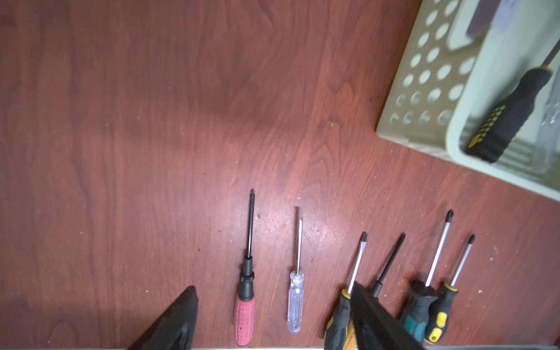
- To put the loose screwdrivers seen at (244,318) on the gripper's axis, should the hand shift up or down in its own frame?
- Down.
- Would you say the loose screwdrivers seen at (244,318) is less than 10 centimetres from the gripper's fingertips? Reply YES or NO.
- NO.
